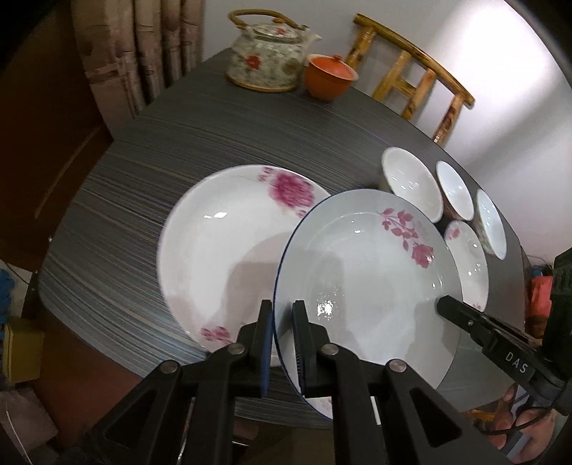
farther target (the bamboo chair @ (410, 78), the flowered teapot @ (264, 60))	the bamboo chair
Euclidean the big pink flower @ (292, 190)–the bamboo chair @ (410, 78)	60cm
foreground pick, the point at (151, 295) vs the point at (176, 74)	the point at (151, 295)
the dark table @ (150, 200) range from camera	20cm
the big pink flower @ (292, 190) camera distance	22cm
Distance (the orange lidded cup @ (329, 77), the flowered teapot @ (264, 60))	10cm
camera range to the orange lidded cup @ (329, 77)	26cm
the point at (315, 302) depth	14cm
